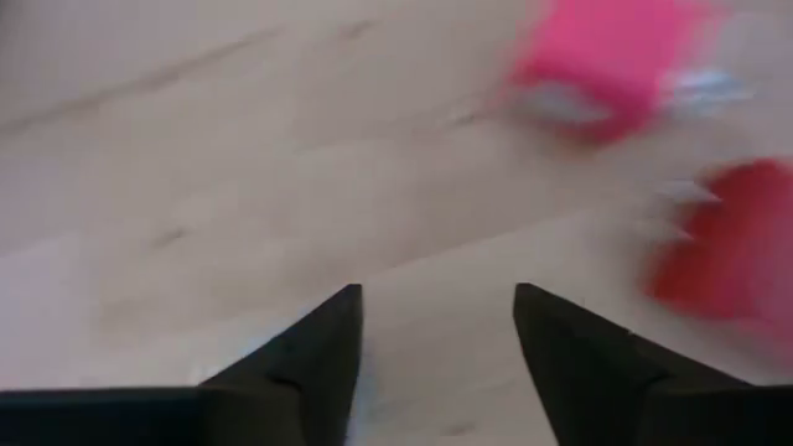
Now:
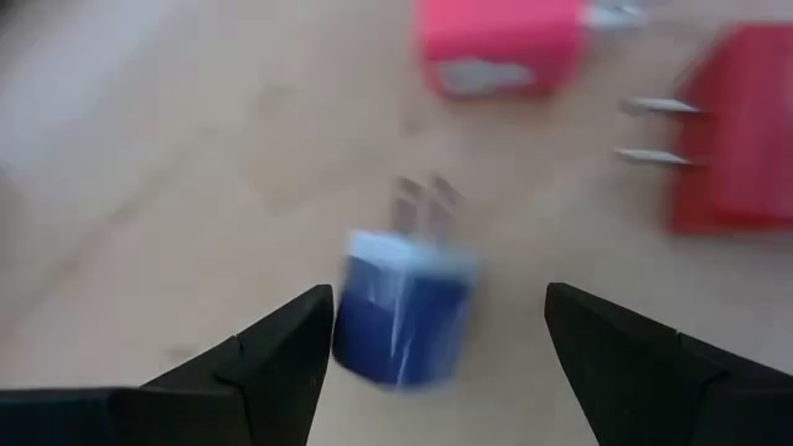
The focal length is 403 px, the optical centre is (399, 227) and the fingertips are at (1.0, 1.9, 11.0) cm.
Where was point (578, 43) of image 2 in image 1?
[655, 115]
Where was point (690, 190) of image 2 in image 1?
[686, 264]
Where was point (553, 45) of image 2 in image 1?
[632, 106]
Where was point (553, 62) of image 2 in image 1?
[627, 120]
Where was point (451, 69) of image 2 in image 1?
[542, 90]
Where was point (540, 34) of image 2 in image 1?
[631, 94]
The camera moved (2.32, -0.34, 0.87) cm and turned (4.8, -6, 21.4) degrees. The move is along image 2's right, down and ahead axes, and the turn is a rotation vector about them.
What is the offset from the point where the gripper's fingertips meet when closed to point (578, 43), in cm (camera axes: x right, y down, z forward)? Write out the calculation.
Same point in image 1: (655, 115)
Lens distortion: small
With the camera's turn undone = (655, 115) rotated by (-4.8, 6, -21.4) degrees = (652, 48)
Shift in x = 652 - 578 = 74 px
Pixels from centre = 652 - 399 = 253 px
Depth = (focal length × move right - pixels from centre × move ahead) / shift = (403 × 2.32 - 253 × 0.87) / 74 = (934.96 - 220.11) / 74 = 714.85 / 74 = 9.7 cm
Right of the camera = (x - centre x) × depth / focal length = (578 - 399) × 9.7 / 403 = 4.3 cm
Down from the camera = (y - centre y) × depth / focal length = (43 - 227) × 9.7 / 403 = -4.4 cm
Offset = (right, down, depth) - fingertips = (4.3, -4.4, 9.7) - (1.0, 1.9, 11.0) = (3.3, -6.3, -1.3) cm
Between the fingers? no
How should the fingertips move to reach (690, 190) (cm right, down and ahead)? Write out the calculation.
Same point in image 1: (686, 264)
Lens distortion: small
With the camera's turn undone = (686, 264) rotated by (-4.8, 6, -21.4) degrees = (754, 177)
Shift in x = 754 - 690 = 64 px
Pixels from centre = 754 - 399 = 355 px
Depth = (focal length × move right - pixels from centre × move ahead) / shift = (403 × 2.32 - 355 × 0.87) / 64 = (934.96 - 308.85) / 64 = 626.11 / 64 = 9.8 cm
Right of the camera = (x - centre x) × depth / focal length = (690 - 399) × 9.8 / 403 = 7.1 cm
Down from the camera = (y - centre y) × depth / focal length = (190 - 227) × 9.8 / 403 = -0.9 cm
Offset = (right, down, depth) - fingertips = (7.1, -0.9, 9.8) - (1.0, 1.9, 11.0) = (6.1, -2.8, -1.2) cm
Between the fingers? no
